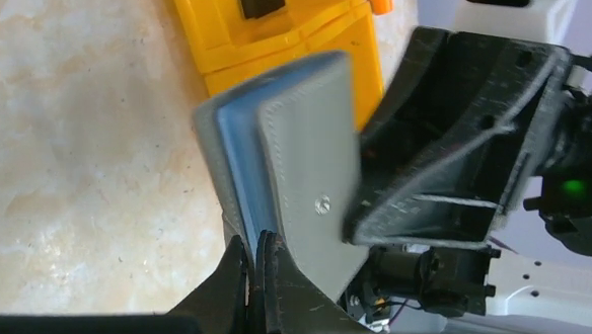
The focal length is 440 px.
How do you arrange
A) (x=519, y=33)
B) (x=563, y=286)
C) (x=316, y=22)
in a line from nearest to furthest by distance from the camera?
(x=519, y=33) < (x=316, y=22) < (x=563, y=286)

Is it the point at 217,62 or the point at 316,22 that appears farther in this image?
the point at 316,22

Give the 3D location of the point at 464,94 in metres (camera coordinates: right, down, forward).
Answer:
(0.085, -0.037, 0.233)

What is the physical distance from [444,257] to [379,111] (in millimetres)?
353

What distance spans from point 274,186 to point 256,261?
45 millimetres

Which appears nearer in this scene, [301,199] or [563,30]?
[301,199]

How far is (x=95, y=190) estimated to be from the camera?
26.9 centimetres

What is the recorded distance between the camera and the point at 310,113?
171 mm

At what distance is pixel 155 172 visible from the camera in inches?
12.17

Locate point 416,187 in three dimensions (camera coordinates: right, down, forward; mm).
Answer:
(53, 10, 202)

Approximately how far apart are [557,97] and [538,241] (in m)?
0.666

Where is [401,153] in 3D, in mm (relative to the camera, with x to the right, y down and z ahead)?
(55, -7, 235)

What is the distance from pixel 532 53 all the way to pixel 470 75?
0.101 feet

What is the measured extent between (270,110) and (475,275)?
0.437 metres

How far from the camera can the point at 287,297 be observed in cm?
9.2

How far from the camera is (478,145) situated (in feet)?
0.700

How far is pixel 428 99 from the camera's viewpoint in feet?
0.802

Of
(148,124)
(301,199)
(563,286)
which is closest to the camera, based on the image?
(301,199)

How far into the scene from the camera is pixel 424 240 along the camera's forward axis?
21.5 centimetres

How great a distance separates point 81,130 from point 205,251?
0.461ft

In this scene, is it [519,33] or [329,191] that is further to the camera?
[519,33]

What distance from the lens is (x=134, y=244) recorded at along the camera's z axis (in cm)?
29.4

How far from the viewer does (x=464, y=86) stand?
0.766 ft
